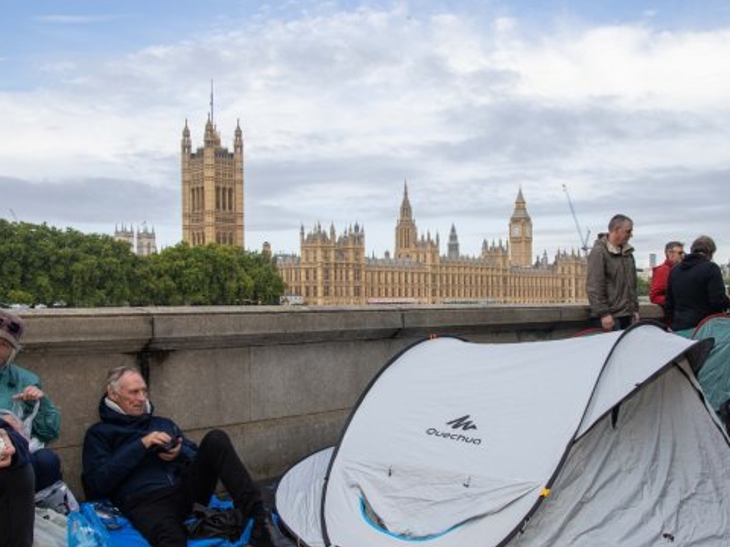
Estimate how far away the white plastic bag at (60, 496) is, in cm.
466.0
